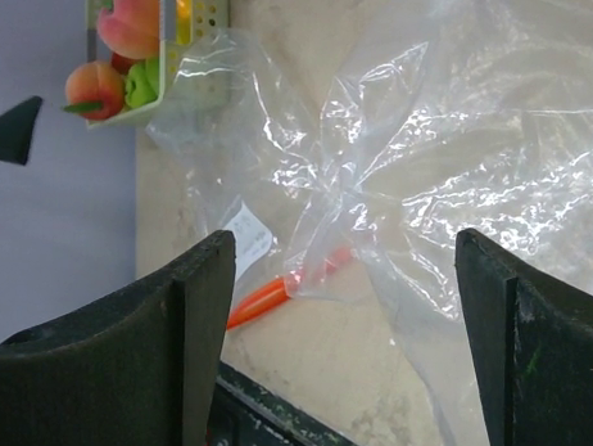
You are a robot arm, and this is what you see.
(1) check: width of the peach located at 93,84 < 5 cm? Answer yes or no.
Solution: No.
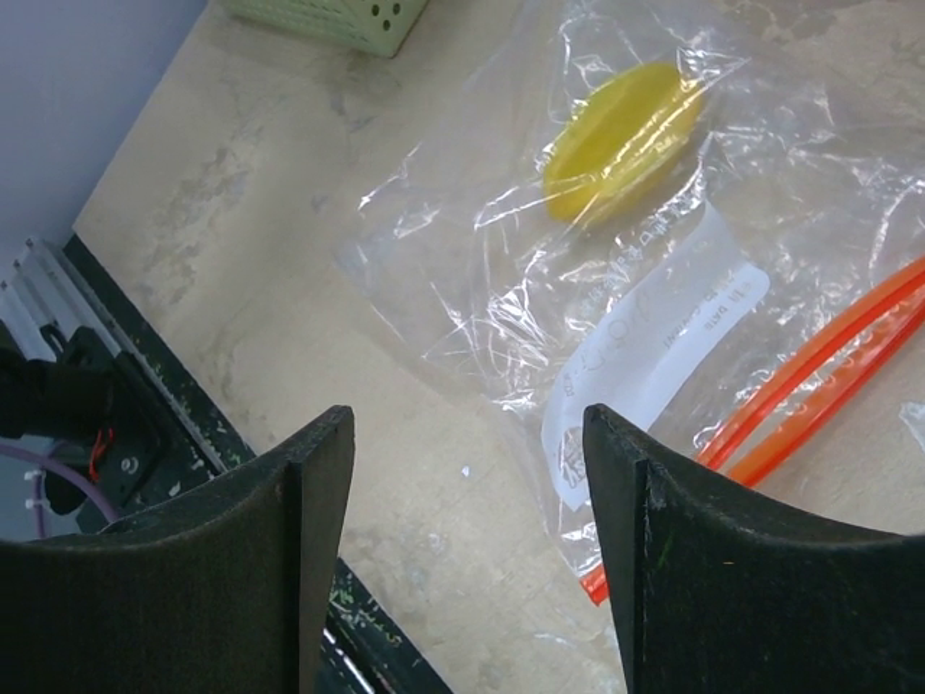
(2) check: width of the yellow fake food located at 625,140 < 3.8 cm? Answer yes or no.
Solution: No.
